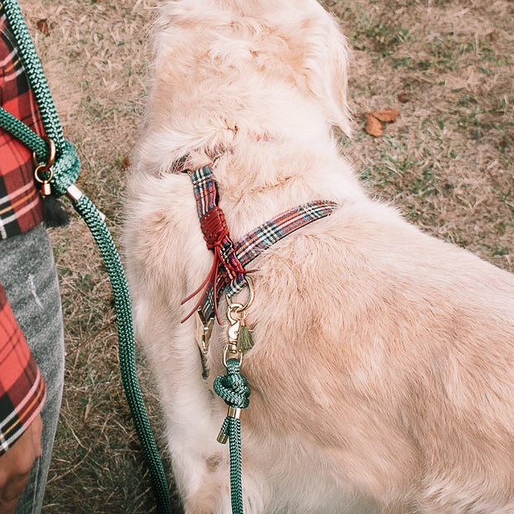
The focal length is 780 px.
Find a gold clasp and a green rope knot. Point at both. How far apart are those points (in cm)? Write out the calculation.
Gold clasp: pixel (45, 168), depth: about 78.8 cm
Green rope knot: pixel (64, 168), depth: about 79.4 cm
Difference across the image: about 1.8 cm
Depth difference = 79.4 - 78.8 = 0.6 cm
Straight-line distance = sqrt(difference across the image^2 + depth difference^2) = sqrt(1.8^2 + 0.6^2) = 1.9 cm
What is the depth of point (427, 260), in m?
1.079
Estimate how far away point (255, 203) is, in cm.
116.4
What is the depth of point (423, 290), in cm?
103.8
